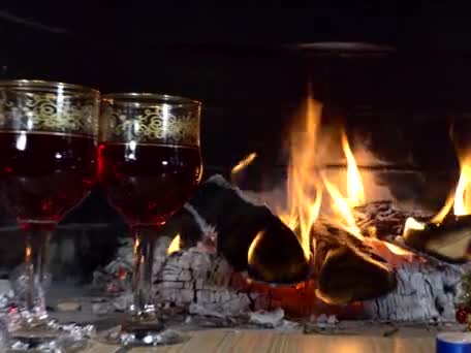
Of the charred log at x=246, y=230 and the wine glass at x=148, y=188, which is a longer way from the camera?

The more distant is the charred log.

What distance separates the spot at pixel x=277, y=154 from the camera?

Around 4.5 feet.

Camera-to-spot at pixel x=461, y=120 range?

Maybe 4.5 feet.

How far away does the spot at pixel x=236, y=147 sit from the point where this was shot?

That's 4.5 feet.

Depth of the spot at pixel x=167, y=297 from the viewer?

I'd estimate 4.0 feet.

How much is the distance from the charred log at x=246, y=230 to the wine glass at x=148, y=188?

It comes to 0.9 feet.

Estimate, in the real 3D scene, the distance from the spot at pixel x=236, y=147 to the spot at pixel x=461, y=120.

My estimate is 0.7 feet.

